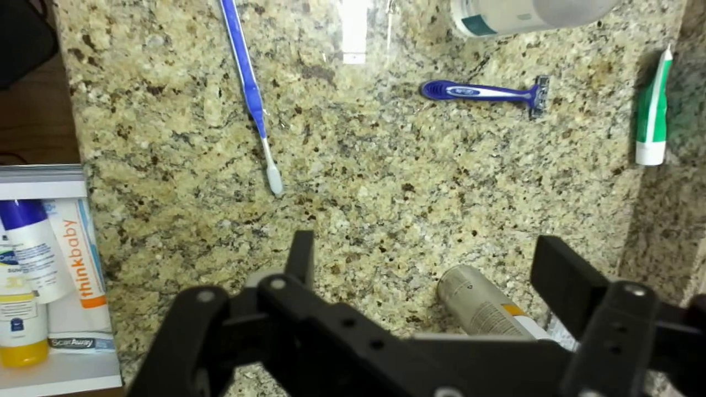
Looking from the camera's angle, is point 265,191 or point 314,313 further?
point 265,191

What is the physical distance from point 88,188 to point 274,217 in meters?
0.153

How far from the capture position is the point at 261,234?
14.86 inches

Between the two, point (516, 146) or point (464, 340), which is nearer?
point (464, 340)

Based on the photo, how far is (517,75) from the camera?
15.30 inches

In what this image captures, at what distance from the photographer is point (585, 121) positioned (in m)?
0.424

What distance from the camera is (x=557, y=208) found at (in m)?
0.454

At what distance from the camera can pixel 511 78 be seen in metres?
0.388

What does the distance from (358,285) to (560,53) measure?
304 millimetres

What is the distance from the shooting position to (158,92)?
320 millimetres

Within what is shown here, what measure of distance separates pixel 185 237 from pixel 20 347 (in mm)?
273

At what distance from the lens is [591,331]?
9.0 centimetres

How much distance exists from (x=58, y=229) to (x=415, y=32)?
1.372 feet

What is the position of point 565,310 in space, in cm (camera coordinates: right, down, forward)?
(7.3, 3.8, 13.9)

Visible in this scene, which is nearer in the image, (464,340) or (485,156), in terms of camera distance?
(464,340)

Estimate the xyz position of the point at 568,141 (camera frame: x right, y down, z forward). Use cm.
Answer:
(22.8, -6.2, 42.7)

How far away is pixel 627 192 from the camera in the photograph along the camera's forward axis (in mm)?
470

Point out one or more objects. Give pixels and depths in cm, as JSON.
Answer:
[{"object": "counter", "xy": [358, 176], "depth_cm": 38.2}, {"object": "brush", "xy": [253, 98], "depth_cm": 32.7}]
